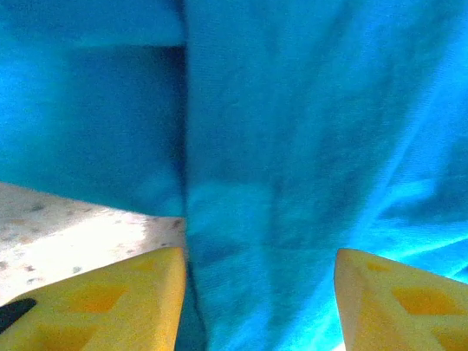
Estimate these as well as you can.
What's the distance to the blue cloth at column 308, row 95 from the camera position? Answer in cm.
The depth is 11.0cm.
In the left-right direction, how far is the blue cloth at column 308, row 95 from the fingers? Answer in cm.
Approximately 1.6cm to the right.
